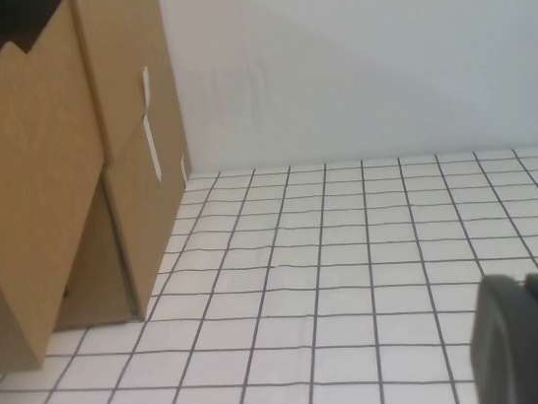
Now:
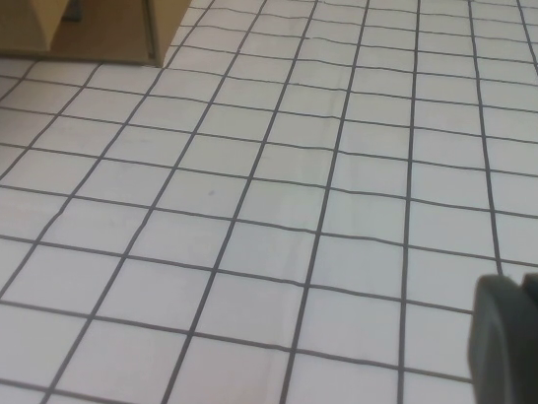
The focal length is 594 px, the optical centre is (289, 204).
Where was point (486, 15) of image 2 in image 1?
[426, 217]
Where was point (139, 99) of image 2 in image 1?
[126, 359]
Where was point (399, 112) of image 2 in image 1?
[364, 331]
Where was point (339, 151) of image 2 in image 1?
[314, 383]
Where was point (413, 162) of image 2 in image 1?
[384, 385]
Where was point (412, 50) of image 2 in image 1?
[366, 264]
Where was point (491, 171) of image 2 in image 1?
[454, 382]
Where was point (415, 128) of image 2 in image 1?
[380, 346]
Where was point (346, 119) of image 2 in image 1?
[317, 347]
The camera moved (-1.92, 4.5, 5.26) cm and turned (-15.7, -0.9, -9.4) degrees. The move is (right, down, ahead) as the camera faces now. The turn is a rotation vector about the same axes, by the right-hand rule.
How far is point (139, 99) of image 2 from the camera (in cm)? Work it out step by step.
Match in image 1: (126, 359)
Lens distortion: small
Corrected for the turn = (126, 359) rotated by (15.7, 0.9, 9.4) degrees = (131, 166)
Disparity in y = 166 − 99 = 67 px
Pixels from centre = 166 − 204 = -38 px
Depth = (focal length × move down − pixels from centre × move ahead) / disparity = (594 × 4.5 − (-38) × 5.26) / 67 = (2673 − (-199.88)) / 67 = 2872.88 / 67 = 42.9 cm
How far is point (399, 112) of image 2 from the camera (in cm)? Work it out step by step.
Match in image 1: (364, 331)
Lens distortion: small
Corrected for the turn = (364, 331) rotated by (15.7, 0.9, 9.4) degrees = (364, 178)
Disparity in y = 178 − 112 = 66 px
Pixels from centre = 178 − 204 = -26 px
Depth = (focal length × move down − pixels from centre × move ahead) / disparity = (594 × 4.5 − (-26) × 5.26) / 66 = (2673 − (-136.76)) / 66 = 2809.76 / 66 = 42.6 cm
